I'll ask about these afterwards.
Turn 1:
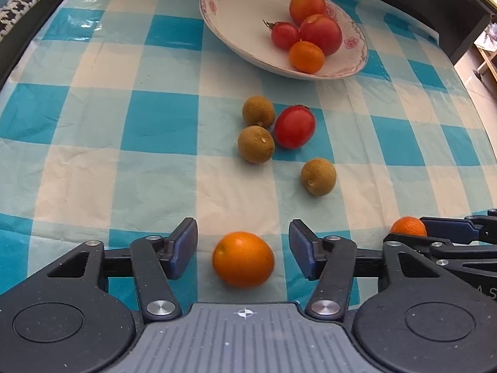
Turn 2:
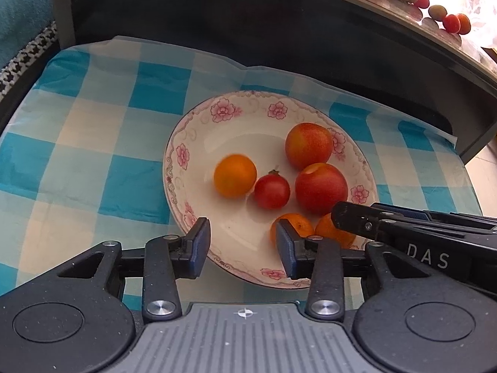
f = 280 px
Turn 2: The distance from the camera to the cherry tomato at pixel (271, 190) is 213mm.
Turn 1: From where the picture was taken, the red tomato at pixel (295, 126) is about 205mm away.
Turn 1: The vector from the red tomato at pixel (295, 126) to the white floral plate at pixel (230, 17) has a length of 156mm.
